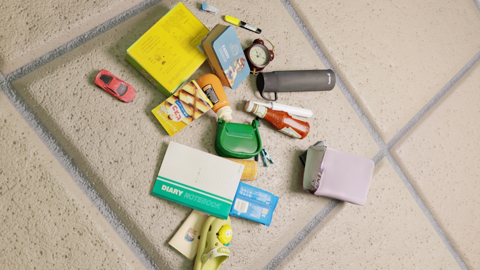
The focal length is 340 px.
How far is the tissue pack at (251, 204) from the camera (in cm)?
96.1
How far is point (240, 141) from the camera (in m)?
0.929
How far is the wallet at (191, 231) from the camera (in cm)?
91.2
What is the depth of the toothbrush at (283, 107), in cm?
104.2
